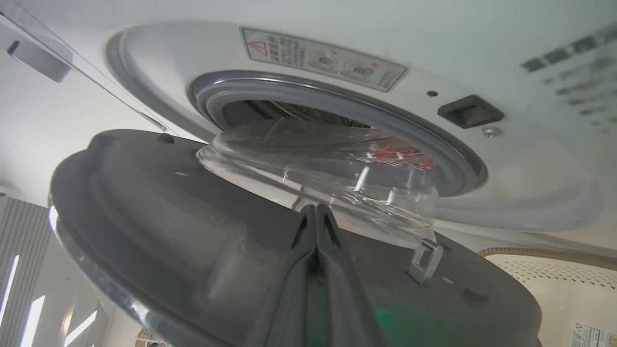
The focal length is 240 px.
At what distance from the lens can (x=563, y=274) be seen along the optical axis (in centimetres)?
35.8

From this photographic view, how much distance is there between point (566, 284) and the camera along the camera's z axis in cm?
37.2

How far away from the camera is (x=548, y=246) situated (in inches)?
13.61

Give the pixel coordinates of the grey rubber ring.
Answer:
[337, 98]

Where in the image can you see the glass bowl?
[313, 168]

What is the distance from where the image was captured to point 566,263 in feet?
1.089

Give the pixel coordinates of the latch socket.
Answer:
(470,112)

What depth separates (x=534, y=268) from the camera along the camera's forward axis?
0.367 metres
